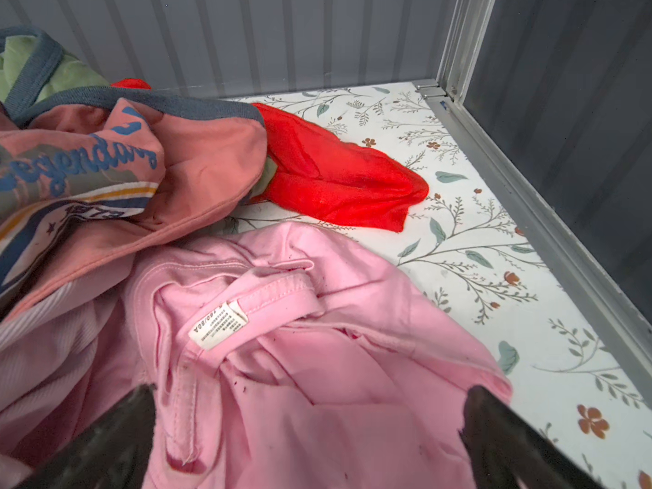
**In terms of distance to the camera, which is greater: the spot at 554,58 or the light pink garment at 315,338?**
spot at 554,58

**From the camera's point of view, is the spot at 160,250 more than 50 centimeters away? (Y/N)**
N

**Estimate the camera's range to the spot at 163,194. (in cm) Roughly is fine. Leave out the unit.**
22

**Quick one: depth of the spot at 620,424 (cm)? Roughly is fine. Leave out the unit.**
20

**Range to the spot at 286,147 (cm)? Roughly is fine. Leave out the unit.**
30

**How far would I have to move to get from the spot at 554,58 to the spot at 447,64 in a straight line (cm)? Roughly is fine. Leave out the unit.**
19

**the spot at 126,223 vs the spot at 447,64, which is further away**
spot at 447,64

